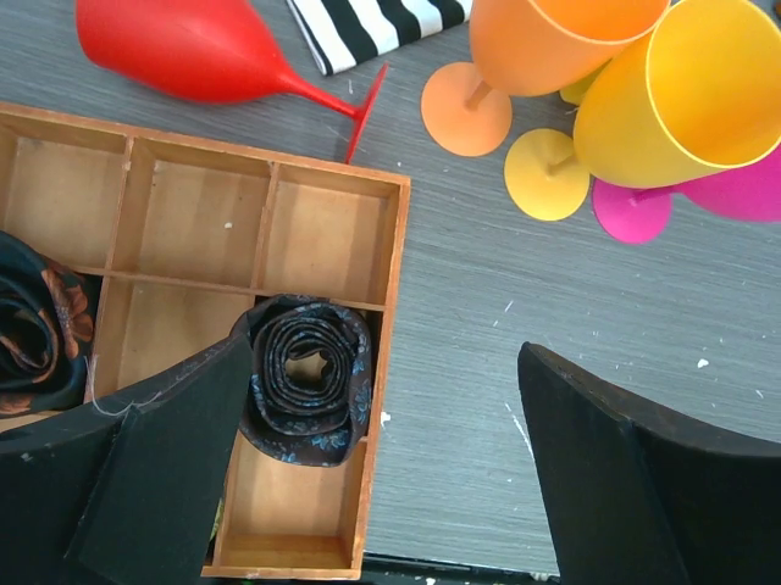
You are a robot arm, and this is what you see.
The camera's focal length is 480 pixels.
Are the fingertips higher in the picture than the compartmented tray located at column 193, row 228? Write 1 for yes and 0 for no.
0.
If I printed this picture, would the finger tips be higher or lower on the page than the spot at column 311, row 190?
The finger tips are lower in the picture.
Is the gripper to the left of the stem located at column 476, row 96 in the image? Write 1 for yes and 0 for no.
1
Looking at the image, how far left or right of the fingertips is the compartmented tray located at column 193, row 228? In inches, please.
The horizontal offset in the image from the tool tip to the compartmented tray located at column 193, row 228 is 5.3 in to the left.
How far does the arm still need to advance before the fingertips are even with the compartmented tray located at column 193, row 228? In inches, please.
The along-axis distance from the fingertips to the compartmented tray located at column 193, row 228 works out to 6.3 in.
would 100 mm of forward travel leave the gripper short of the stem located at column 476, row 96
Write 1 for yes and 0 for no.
1
